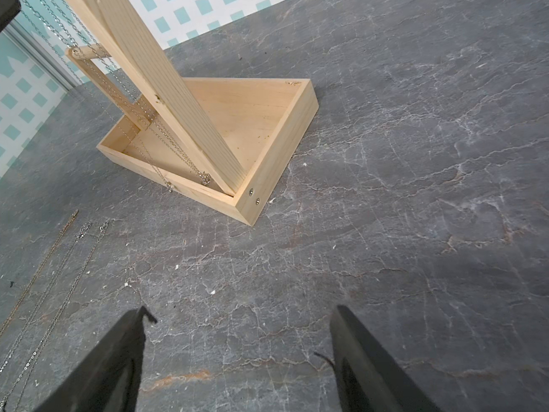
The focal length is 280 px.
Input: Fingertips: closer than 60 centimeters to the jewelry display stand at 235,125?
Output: Yes
